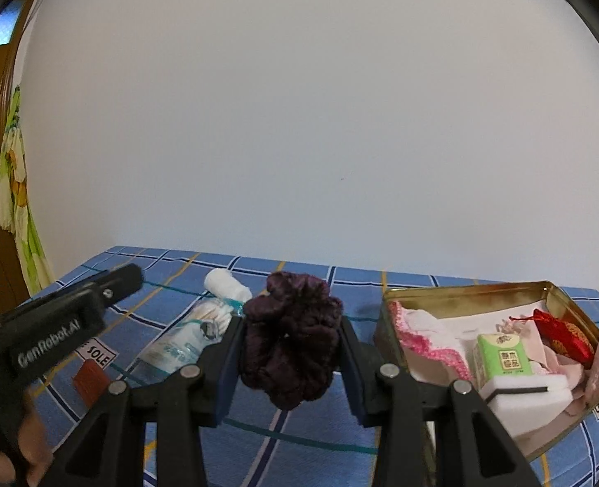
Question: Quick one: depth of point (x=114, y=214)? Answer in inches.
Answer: 19.0

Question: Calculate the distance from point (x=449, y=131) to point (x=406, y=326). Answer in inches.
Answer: 10.6

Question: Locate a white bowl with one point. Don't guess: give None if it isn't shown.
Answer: None

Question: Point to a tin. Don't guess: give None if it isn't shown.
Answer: (x=461, y=297)

